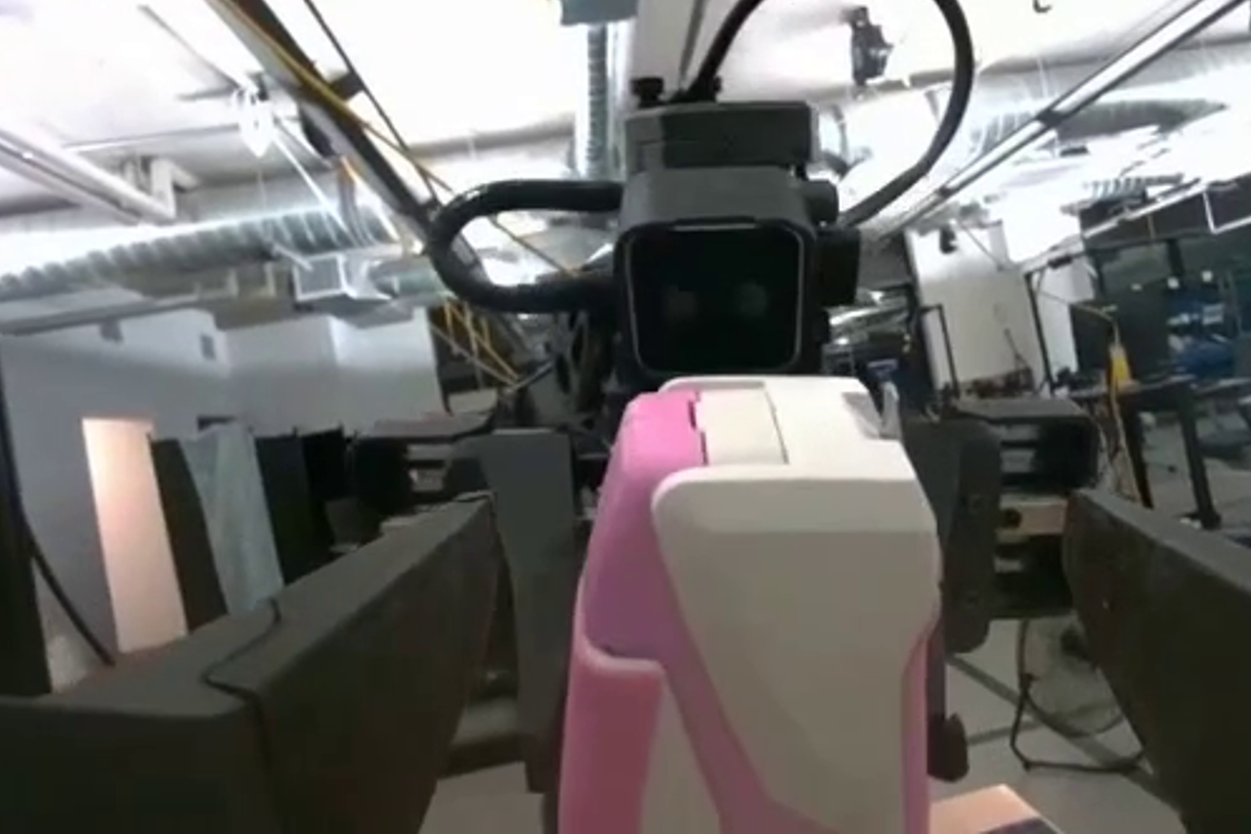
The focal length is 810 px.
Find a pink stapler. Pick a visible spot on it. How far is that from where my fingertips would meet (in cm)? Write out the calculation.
Where the fingertips would meet: pixel (789, 525), depth: about 10.9 cm
Pink stapler: pixel (754, 619), depth: about 10.0 cm
Ahead = object depth - fingertip depth = 10.0 - 10.9 = -0.9 cm
Right of the fingertips: about -0.5 cm
Down from the fingertips: about 1.0 cm
Straight-line distance = sqrt(ahead^2 + right^2 + down^2) = sqrt((-0.9)^2 + (-0.5)^2 + 1.0^2) = 1.4 cm
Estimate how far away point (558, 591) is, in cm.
15.8
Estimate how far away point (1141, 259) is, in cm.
535.0
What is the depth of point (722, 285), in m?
0.206
